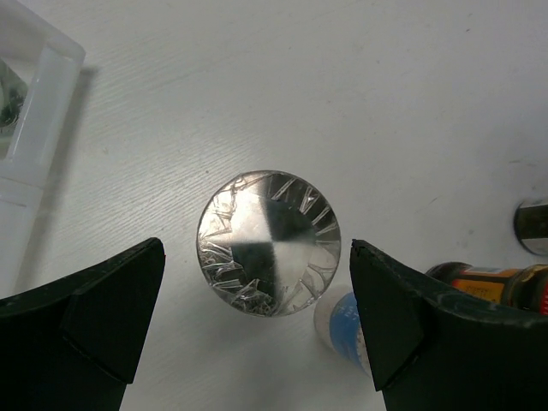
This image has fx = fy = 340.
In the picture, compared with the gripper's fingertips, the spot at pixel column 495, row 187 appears higher.
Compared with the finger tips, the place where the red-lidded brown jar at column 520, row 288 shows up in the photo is lower.
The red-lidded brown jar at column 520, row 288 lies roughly 197 millimetres from the fingertips.
